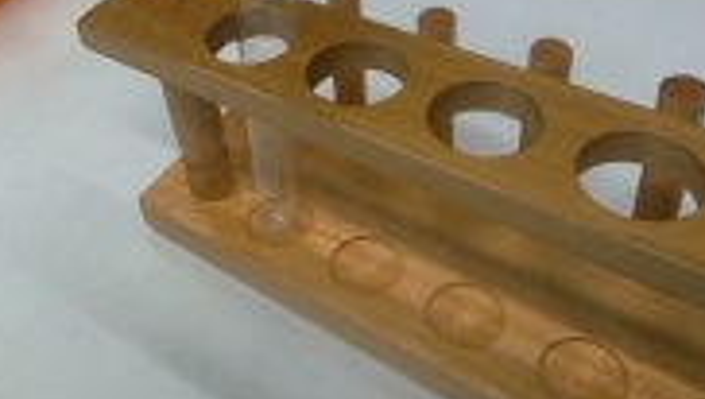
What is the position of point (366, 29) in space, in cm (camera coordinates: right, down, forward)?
(0.3, -3.9, 19.4)

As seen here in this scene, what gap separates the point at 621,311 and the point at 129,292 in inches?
5.39

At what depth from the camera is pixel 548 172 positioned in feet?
0.531

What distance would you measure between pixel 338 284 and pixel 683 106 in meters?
0.097

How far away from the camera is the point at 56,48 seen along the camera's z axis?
0.338m

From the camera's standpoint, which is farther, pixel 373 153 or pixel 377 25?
pixel 377 25

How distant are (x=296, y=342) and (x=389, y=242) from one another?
0.125 ft

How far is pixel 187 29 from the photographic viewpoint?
0.655 ft

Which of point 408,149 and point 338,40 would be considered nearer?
point 408,149

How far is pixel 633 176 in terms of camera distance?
0.272 meters

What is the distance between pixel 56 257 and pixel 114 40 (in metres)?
0.094

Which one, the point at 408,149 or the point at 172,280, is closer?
the point at 408,149

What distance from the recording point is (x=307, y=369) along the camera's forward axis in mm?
235

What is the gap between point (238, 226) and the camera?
0.820 feet

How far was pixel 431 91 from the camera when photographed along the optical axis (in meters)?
0.178

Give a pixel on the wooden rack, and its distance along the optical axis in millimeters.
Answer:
[497,214], 165 millimeters

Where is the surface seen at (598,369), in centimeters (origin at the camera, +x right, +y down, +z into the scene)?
(5.7, 3.9, 21.5)

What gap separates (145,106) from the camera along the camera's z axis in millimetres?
311
